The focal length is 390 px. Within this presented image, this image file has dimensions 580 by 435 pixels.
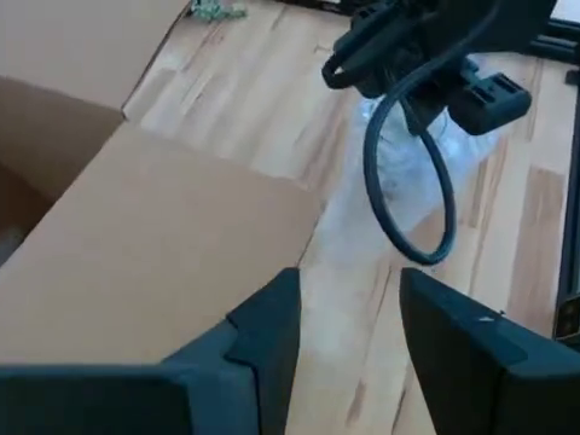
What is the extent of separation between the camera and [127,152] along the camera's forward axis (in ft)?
0.716

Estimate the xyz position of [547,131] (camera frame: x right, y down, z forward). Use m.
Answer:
(0.363, -0.122, 0.523)

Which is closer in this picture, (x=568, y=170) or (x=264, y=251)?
(x=264, y=251)

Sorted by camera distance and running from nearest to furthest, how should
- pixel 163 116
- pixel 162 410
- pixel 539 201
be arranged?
pixel 162 410 < pixel 539 201 < pixel 163 116

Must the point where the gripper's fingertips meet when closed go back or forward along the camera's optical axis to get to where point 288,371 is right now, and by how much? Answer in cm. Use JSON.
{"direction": "back", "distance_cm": 2.4}

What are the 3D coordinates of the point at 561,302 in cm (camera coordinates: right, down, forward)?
(30.4, 9.6, 41.3)

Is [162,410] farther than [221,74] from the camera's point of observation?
No

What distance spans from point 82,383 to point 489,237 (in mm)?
498

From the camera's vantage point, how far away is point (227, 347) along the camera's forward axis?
0.210ft

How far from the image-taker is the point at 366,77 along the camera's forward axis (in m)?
0.283

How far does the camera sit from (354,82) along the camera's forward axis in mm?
285

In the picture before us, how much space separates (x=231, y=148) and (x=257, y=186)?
37.3 cm

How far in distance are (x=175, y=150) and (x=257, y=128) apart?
0.366 m

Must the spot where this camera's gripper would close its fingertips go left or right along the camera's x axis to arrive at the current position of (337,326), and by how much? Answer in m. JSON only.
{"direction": "right", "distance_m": 0.035}

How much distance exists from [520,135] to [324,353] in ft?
1.314

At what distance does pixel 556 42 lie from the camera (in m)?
0.584

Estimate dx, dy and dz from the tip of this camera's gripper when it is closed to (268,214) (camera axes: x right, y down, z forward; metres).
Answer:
(-0.028, -0.022, 0.086)

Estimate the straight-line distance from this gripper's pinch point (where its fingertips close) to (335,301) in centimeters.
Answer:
34.5

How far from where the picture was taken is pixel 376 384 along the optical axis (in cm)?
39.8

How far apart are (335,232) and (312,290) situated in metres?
0.079

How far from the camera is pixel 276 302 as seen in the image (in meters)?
0.082

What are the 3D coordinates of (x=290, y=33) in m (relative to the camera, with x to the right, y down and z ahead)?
(0.002, -0.312, 0.664)

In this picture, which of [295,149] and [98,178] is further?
[295,149]

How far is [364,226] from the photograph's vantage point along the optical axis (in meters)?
0.483

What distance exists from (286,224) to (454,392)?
0.417 ft

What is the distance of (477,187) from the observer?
49.2 cm

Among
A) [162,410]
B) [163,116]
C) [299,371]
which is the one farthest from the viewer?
[163,116]
